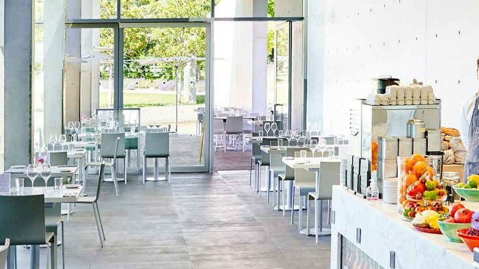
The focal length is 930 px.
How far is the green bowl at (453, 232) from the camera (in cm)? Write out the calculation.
Endpoints: (438, 223), (470, 227)
Real span ≈ 16.2 cm
Apparent span = √((470 - 438)² + (227 - 223)²) = 32 px
Depth = focal length × real span / apparent span = 930 × 16.2 / 32 = 470.8 cm
